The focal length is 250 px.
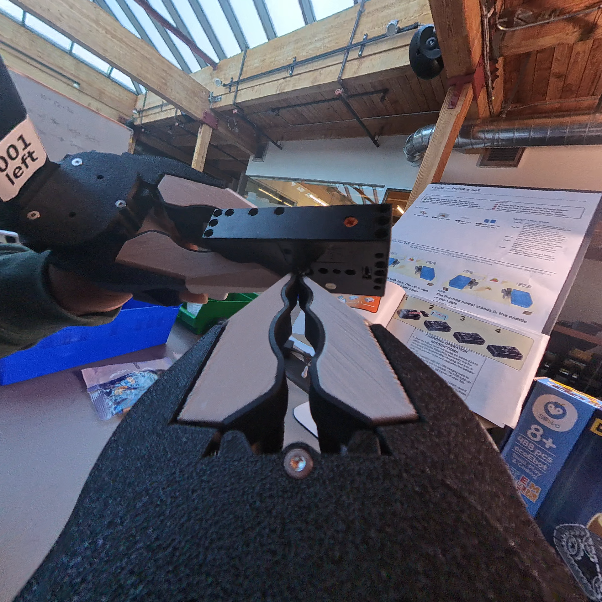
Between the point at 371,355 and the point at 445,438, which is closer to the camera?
the point at 445,438

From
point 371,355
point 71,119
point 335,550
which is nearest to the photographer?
point 335,550

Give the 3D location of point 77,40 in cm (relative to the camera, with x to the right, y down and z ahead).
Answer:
(-315.3, -367.1, 356.5)

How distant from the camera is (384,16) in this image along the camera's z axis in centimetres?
284.9

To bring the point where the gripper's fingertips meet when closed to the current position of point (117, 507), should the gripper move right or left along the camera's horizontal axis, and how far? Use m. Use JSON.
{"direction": "left", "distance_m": 0.035}

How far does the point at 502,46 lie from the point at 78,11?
5.270 metres

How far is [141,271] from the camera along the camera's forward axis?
5.61 inches

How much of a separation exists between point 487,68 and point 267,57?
3.388m

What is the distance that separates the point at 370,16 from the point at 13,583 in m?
4.610

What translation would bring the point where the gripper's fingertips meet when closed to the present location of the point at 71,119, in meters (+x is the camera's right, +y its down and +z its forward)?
(-1.614, -1.259, 1.620)

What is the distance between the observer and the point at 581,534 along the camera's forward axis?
0.307 metres

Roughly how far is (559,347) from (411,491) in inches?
79.48

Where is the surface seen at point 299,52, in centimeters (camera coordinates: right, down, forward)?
(-2.5, -357.9, 363.8)

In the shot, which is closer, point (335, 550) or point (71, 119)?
point (335, 550)

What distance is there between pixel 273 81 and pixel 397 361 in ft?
17.140

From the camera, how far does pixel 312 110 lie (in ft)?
14.830

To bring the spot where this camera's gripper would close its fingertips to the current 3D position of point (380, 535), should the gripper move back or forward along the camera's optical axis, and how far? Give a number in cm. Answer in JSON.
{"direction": "back", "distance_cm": 11.0}

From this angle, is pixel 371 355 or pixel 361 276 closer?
pixel 371 355

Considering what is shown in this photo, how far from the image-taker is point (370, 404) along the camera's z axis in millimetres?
68

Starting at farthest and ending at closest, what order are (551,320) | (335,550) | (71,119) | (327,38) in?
(327,38) > (71,119) > (551,320) > (335,550)

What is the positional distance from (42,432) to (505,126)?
364.2 centimetres

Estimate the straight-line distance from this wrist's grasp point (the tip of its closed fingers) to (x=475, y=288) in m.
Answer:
0.367

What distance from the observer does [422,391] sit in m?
0.071

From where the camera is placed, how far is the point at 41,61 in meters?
4.796

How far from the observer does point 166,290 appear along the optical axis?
0.165 metres

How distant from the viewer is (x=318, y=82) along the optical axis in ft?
11.176

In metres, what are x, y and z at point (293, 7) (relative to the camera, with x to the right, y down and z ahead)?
(-0.100, -4.174, 3.586)
